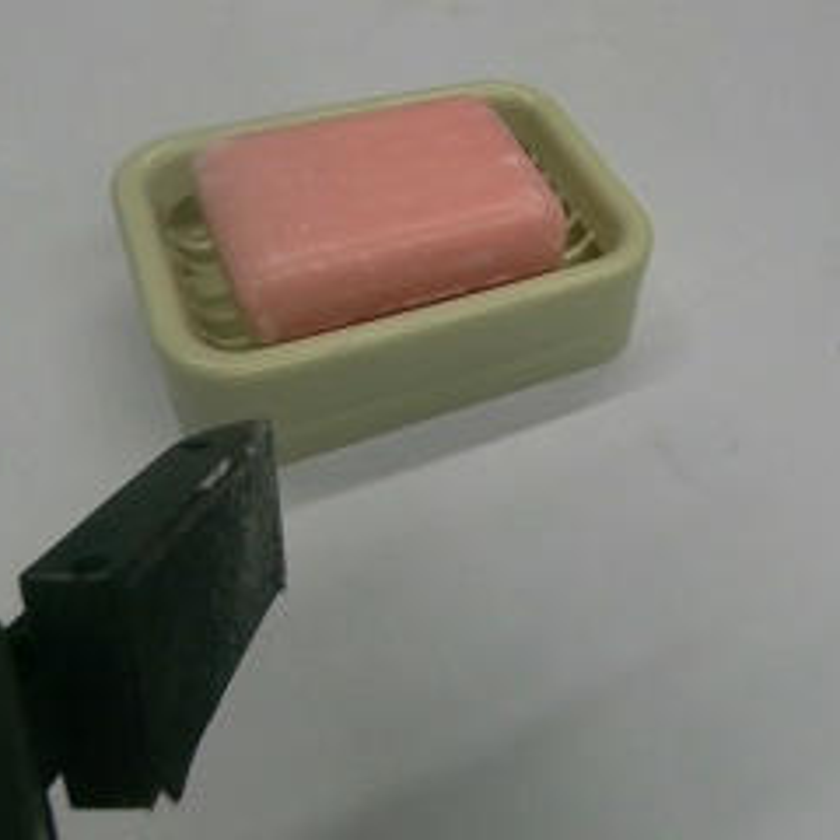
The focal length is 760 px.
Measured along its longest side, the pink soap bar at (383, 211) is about 7.5 centimetres.
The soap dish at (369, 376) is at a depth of 16.9 centimetres.
